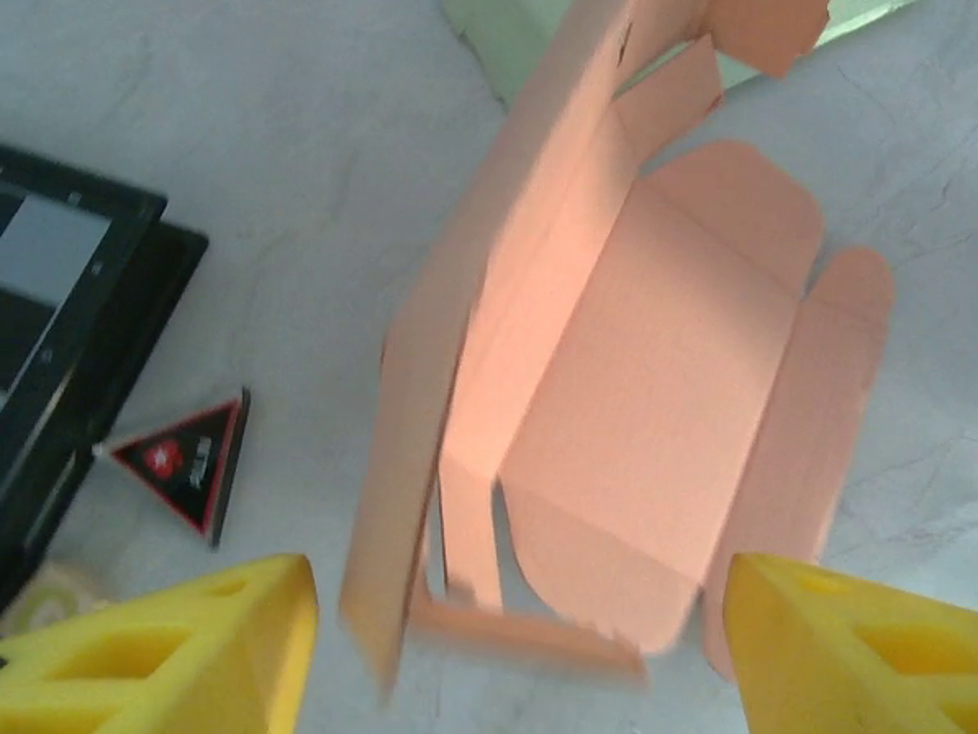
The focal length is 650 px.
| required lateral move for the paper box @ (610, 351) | Right. |
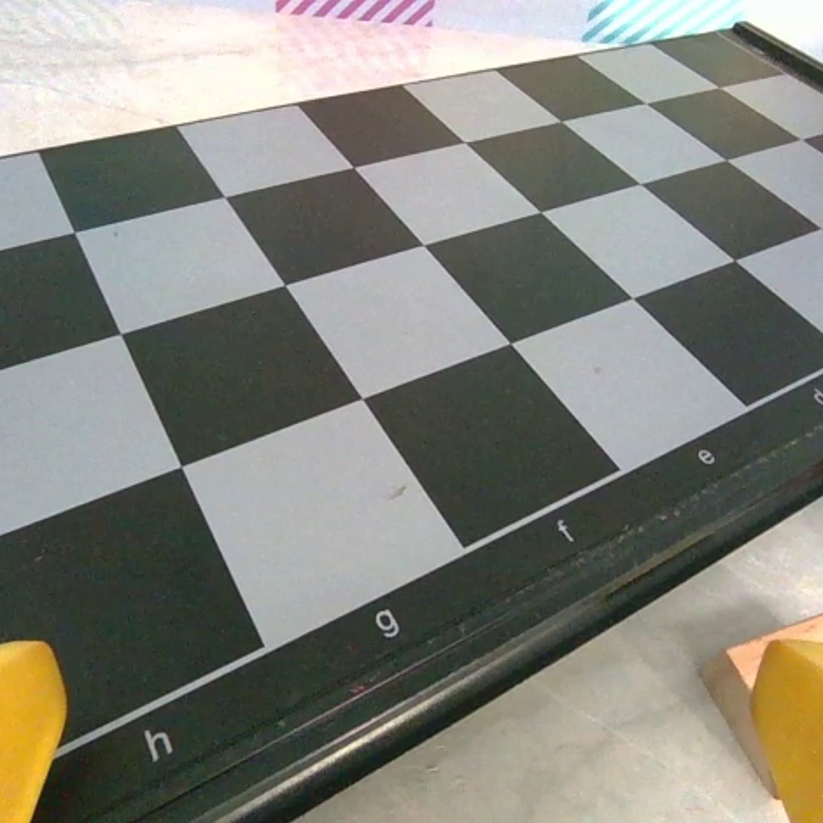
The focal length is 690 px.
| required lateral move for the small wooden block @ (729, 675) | Right. |
